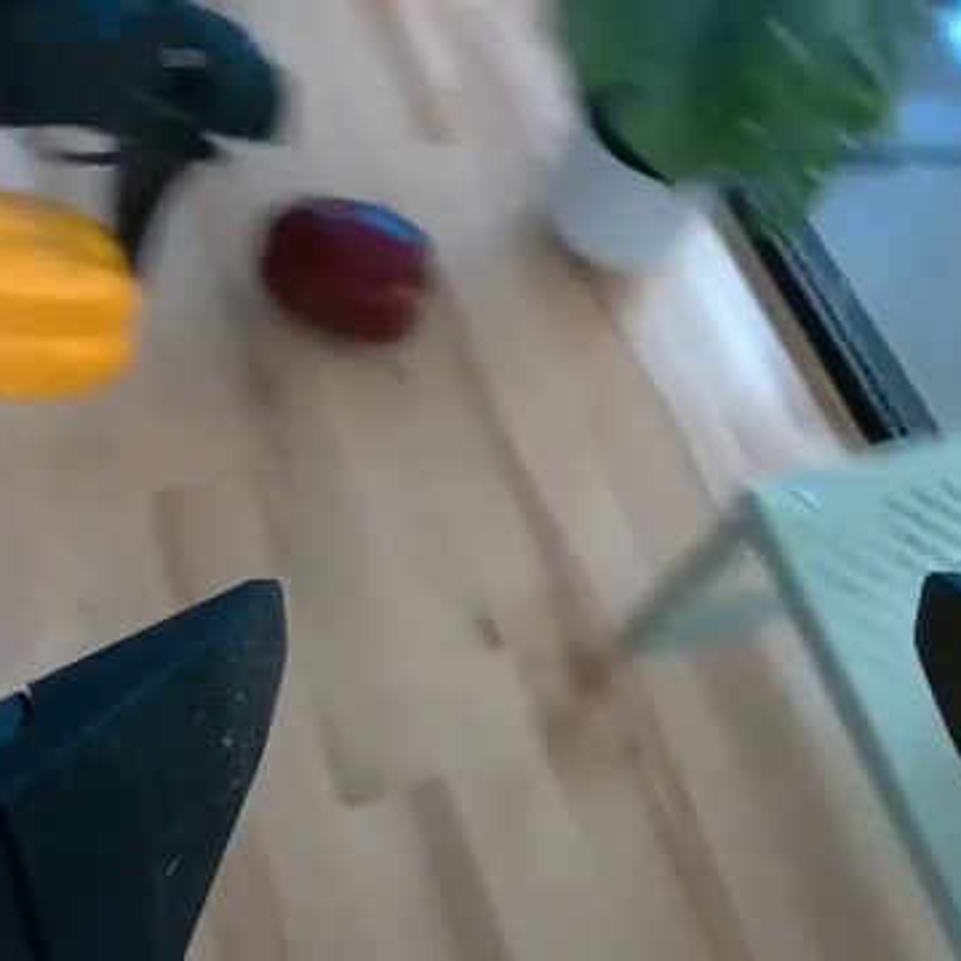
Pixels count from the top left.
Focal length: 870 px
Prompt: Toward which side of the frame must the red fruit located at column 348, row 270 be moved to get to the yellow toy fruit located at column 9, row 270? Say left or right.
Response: Left.

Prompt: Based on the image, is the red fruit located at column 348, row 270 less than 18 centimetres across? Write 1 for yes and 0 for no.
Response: 1

